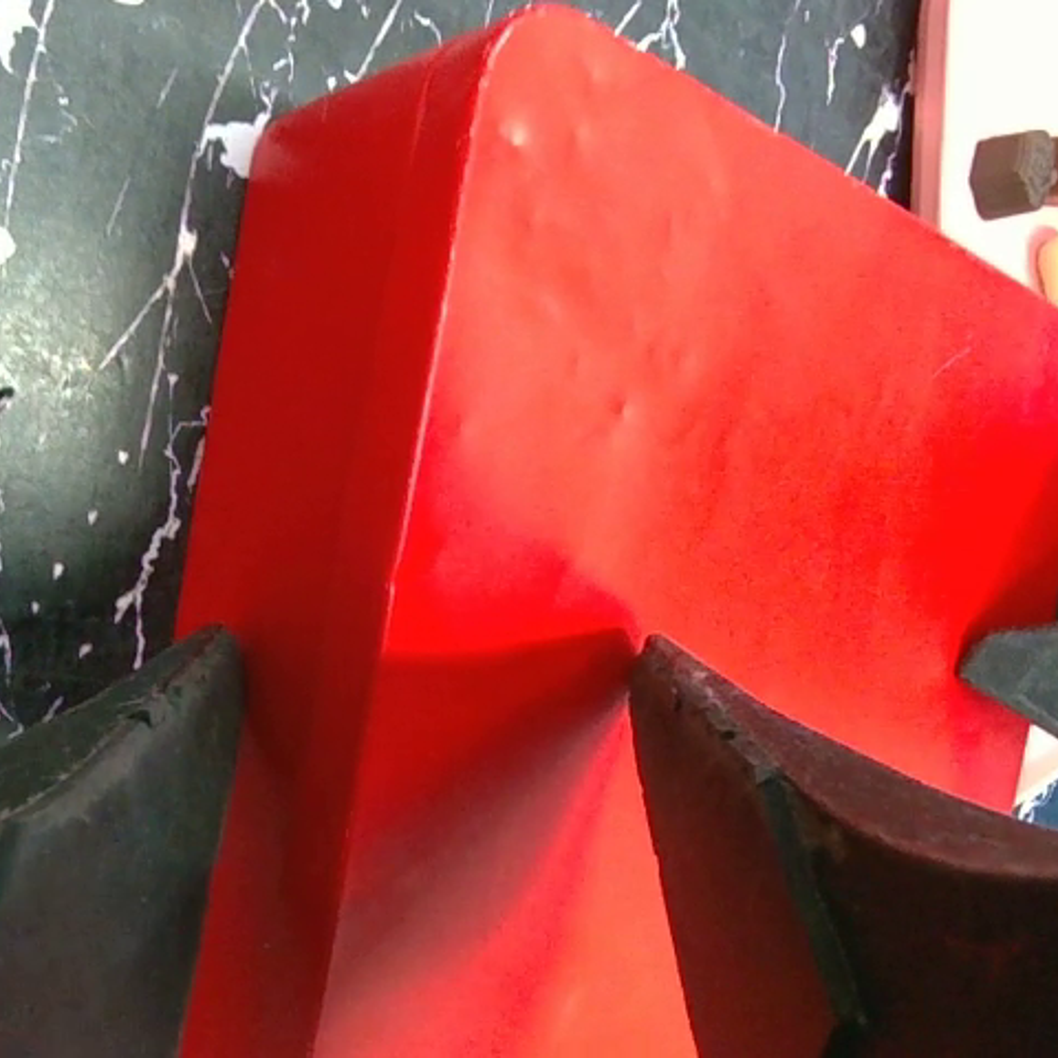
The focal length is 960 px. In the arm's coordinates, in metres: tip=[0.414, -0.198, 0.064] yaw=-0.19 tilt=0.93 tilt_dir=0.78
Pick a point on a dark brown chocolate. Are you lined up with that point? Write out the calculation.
Dark brown chocolate: at (1012, 159)
Where the gripper would land if it went straight down: (432, 651)
Gap right in the image ≈ 0.240 m
Gap up in the image ≈ 0.111 m
Image right, in the arm's axes = (cos(yaw), sin(yaw)) = (cos(-0.19), sin(-0.19)) = (0.982, -0.189)
Image up, in the arm's axes = (-sin(yaw), cos(yaw)) = (0.189, 0.982)
Move = gap right × image right + gap up × image up = 0.240 × (0.982, -0.189) + 0.111 × (0.189, 0.982) = (0.257, 0.064) m
New position = tip + move = (0.414, -0.198) + (0.257, 0.064) = (0.671, -0.134) m
Length of the move = √(0.257² + 0.064²) = 0.265 m
Lined up (within 0.02 m)? 0.265 ≥ 0.02, so no
